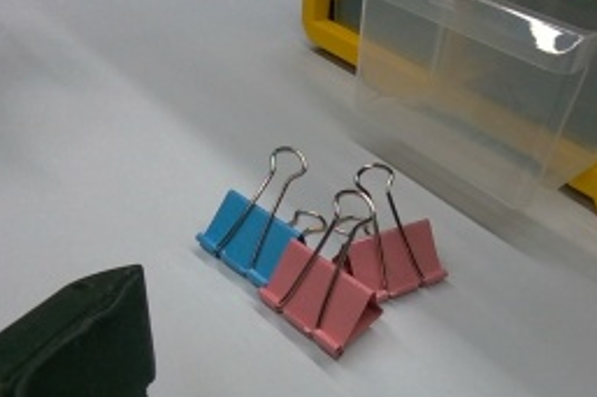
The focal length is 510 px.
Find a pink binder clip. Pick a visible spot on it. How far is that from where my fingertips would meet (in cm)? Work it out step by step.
Where the fingertips would meet: at (392, 281), depth ≈ 11.2 cm
Pink binder clip: at (326, 305), depth ≈ 18.4 cm
Ahead = object depth - fingertip depth = 18.4 - 11.2 = 7.2 cm
Right of the fingertips ≈ -1.8 cm
Down from the fingertips ≈ 1.3 cm
Straight-line distance = √(ahead² + right² + down²) = √(7.2² + (-1.8)² + 1.3²) = 7.5 cm
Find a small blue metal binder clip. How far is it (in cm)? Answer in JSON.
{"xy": [245, 237], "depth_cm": 20.8}
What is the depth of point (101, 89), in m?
0.32
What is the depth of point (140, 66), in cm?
34.5
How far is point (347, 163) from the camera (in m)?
0.28
